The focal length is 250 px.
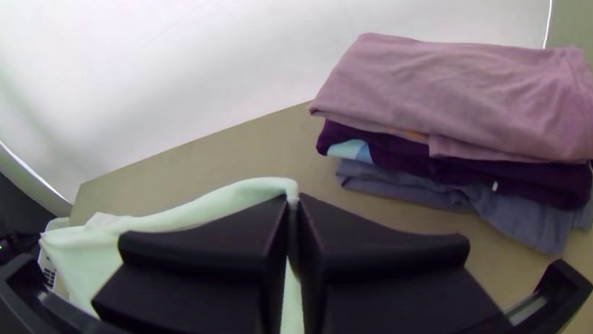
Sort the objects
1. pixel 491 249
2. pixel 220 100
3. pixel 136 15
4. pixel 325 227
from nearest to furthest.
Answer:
pixel 325 227, pixel 491 249, pixel 136 15, pixel 220 100

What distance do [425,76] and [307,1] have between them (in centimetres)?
21.4

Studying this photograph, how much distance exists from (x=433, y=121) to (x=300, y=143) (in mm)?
194

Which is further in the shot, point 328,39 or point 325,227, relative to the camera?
point 328,39

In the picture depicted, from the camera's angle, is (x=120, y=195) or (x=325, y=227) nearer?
(x=325, y=227)

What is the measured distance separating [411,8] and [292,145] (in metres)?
0.292

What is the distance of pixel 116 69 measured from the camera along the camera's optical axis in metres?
0.345

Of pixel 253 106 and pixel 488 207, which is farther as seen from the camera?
pixel 253 106

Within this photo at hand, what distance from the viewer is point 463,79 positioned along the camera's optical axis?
16.9 cm

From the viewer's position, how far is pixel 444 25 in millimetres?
316

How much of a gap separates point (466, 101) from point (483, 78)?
0.033 m

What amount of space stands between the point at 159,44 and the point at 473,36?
56.9 cm

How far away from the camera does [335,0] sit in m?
0.293

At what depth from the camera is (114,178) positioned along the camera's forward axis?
507 millimetres

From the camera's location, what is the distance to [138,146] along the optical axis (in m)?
0.514

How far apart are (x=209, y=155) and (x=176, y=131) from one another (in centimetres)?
14.5

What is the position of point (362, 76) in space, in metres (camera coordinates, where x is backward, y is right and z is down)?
(-0.229, 0.067, -0.090)

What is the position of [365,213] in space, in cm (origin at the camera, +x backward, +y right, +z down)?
(-25.4, 7.3, 5.1)

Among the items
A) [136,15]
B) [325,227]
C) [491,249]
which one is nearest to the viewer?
[325,227]

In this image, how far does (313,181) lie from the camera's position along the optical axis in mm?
301

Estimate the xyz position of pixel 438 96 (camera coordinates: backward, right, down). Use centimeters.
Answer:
(-17.9, 12.2, -5.7)

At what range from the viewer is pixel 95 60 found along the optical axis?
0.317 metres

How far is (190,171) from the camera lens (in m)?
0.400
